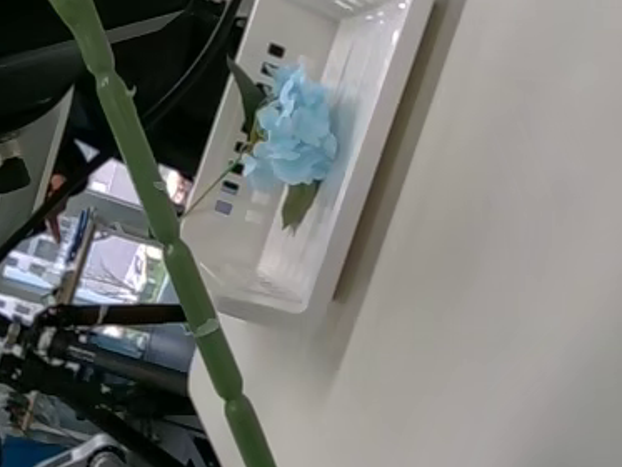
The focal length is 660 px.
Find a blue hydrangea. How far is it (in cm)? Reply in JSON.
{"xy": [297, 137], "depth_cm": 65.0}
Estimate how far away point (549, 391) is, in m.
0.342
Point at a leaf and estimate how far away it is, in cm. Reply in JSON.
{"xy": [297, 200], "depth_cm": 72.2}
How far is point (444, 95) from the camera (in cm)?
54.1
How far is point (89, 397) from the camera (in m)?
1.183
